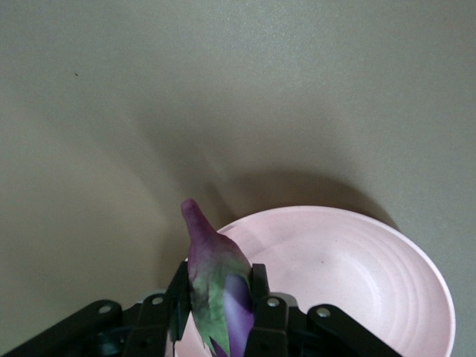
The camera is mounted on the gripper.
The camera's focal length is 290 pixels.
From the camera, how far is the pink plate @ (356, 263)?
Estimated at 0.204 metres.
